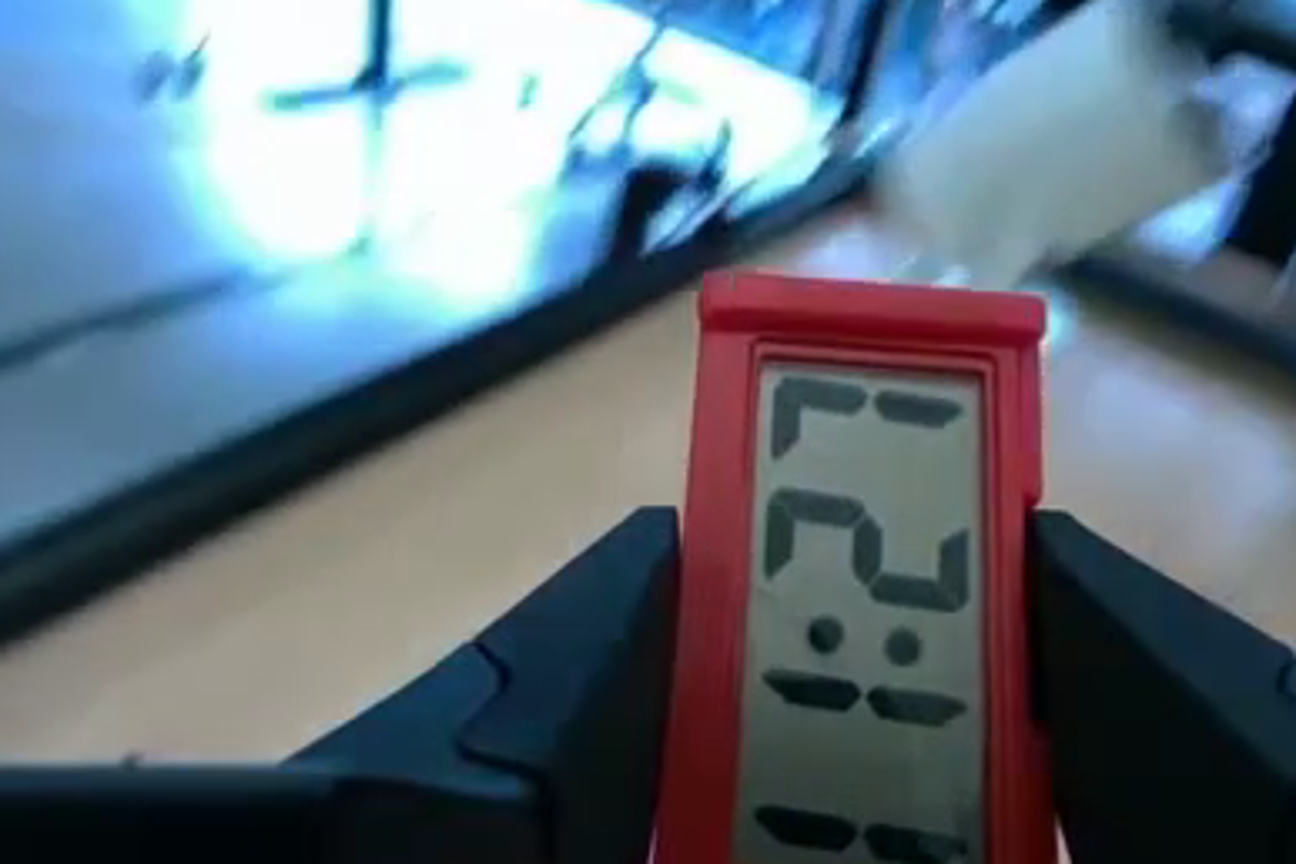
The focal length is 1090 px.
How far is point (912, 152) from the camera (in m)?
0.563
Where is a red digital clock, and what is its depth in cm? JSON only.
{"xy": [852, 822], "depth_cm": 9.1}
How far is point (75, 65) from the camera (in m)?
2.655
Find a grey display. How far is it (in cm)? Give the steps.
Pixel: (858, 741)
Endpoints: (749, 618), (983, 631)
Size in pixels = √((983 − 749)² + (631 − 618)²) = 234 px
Actual size ≈ 2.1 cm
Distance from the camera = focal length × actual size / size in pixels = 1090 × 2.1 / 234 = 9.8 cm
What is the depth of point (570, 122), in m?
3.066
